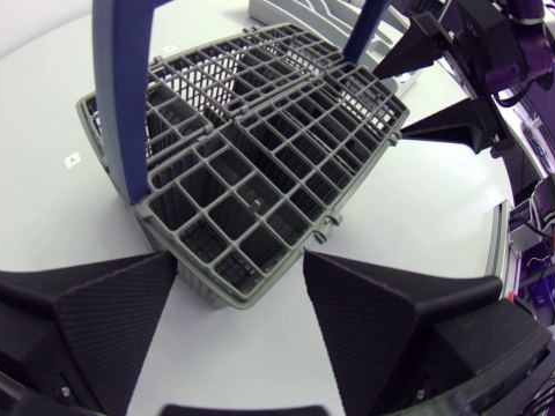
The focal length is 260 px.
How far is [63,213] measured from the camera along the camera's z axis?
0.614 feet

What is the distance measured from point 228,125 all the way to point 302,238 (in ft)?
0.235

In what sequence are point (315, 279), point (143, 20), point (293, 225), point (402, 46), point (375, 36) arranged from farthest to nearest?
point (375, 36) > point (402, 46) > point (293, 225) > point (315, 279) > point (143, 20)

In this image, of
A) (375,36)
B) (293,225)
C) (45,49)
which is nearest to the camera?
(293,225)

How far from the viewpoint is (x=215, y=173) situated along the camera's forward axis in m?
0.125

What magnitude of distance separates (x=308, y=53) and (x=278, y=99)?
0.236 ft

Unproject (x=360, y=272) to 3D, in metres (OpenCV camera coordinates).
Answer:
(0.024, 0.018, 0.071)

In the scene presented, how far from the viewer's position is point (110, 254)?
19.1 centimetres

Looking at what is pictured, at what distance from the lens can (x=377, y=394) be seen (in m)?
0.053

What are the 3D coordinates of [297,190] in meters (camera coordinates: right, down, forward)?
(0.010, -0.009, 0.132)

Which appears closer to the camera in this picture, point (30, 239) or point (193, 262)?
point (193, 262)

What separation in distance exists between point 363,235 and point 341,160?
6.07 inches

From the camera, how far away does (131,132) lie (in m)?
0.079

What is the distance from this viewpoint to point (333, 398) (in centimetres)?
19.6

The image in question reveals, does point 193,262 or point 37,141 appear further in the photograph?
point 37,141

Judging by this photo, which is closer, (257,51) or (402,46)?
(257,51)

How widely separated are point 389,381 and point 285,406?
18.6 cm

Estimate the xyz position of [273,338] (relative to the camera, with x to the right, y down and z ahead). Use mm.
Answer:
(-1, 112, 207)

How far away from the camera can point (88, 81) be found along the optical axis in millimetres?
255

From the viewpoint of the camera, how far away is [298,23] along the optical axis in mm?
370

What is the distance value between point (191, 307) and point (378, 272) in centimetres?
17.3

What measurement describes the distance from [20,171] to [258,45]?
0.927 feet

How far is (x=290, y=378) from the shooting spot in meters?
0.195
